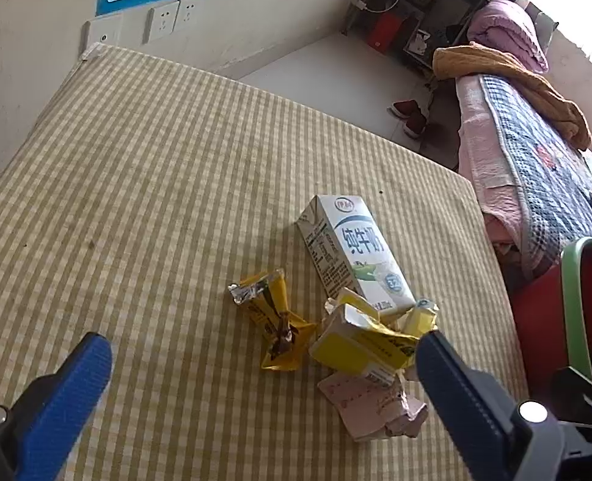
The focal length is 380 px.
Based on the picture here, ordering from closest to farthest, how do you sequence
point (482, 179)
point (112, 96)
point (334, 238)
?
1. point (334, 238)
2. point (112, 96)
3. point (482, 179)

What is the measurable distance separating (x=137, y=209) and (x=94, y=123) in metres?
0.111

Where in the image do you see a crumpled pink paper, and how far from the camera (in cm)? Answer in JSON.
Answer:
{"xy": [376, 405], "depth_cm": 22.7}

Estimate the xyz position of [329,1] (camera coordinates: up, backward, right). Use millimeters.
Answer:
(1179, -1591, 190)

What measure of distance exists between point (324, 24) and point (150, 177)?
1868 mm

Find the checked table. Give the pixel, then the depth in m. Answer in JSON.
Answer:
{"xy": [156, 189], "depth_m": 0.288}

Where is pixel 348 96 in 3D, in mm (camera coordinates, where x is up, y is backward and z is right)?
(633, -1565, 240)

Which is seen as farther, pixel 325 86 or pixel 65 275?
pixel 325 86

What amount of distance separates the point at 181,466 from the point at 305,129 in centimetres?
36.5

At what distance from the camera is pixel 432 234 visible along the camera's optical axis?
1.356 feet

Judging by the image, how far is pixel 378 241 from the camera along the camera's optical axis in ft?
1.002

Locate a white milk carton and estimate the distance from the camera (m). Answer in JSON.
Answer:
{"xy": [353, 253], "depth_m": 0.283}

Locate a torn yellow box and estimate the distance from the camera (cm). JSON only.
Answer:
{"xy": [367, 340], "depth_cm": 22.5}

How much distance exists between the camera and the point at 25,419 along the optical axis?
0.060 metres

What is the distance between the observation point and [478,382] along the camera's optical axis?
0.274ft

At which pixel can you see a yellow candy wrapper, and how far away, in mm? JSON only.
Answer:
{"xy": [274, 315], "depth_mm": 235}

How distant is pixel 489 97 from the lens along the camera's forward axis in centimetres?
98.1

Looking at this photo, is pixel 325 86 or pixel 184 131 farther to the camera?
pixel 325 86

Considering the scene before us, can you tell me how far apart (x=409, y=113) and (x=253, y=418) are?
5.457 ft

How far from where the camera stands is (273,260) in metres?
0.298

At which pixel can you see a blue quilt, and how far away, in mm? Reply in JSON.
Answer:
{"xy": [555, 168], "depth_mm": 758}

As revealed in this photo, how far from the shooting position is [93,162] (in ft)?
0.894

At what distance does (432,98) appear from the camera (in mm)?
1950
